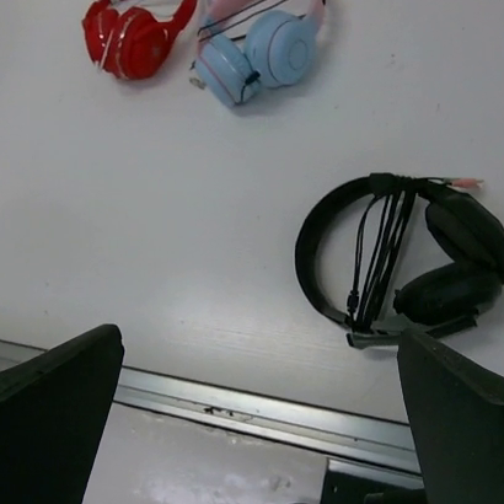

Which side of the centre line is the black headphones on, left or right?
right

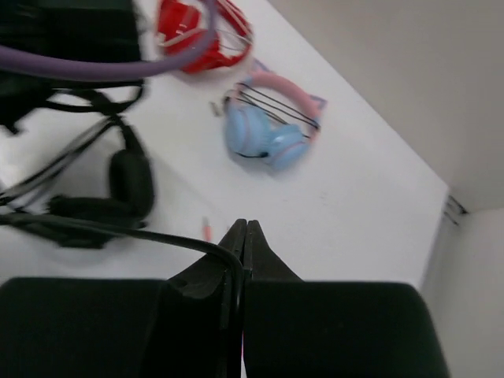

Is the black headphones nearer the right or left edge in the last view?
left

